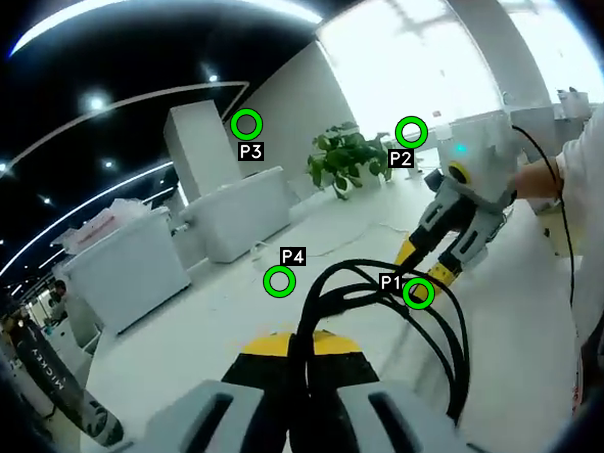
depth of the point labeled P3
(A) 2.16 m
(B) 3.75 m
B
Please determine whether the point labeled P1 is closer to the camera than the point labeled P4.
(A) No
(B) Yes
B
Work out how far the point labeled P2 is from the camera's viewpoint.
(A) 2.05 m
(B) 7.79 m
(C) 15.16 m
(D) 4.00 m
A
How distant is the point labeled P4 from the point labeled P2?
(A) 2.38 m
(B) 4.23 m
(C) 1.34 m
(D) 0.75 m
A
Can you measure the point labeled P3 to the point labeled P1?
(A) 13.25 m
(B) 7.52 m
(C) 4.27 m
C
